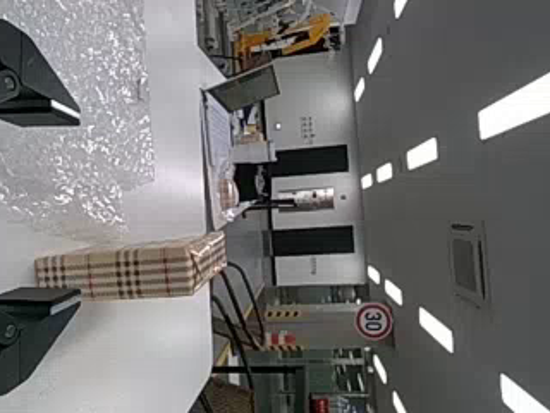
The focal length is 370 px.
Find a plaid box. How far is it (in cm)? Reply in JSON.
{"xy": [164, 269], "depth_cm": 22.5}
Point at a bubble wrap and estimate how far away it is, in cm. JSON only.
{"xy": [45, 176], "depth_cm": 24.6}
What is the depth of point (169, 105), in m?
0.548
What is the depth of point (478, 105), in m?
3.577
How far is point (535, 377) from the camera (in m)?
2.928
